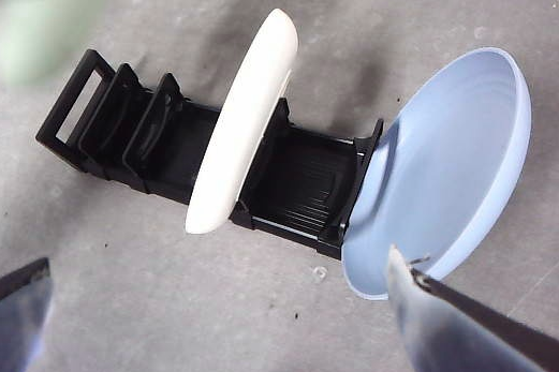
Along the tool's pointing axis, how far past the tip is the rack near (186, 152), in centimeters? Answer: Estimated 39.1 cm.
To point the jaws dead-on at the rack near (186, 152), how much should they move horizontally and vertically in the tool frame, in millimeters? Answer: Move the gripper 42 mm left and 93 mm down.
